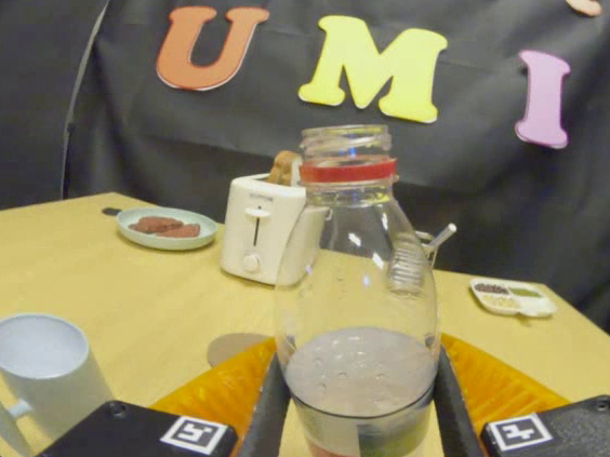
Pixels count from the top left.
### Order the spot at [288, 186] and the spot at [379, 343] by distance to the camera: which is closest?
the spot at [379, 343]

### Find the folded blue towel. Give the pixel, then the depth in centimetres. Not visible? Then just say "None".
None

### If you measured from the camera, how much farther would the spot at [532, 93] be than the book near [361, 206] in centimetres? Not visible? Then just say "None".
None

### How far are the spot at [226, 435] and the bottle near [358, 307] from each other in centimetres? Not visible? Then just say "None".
6 centimeters

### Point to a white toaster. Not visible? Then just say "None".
[262, 227]

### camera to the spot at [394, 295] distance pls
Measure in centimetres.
10 centimeters

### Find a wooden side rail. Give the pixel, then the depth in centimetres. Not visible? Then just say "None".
None

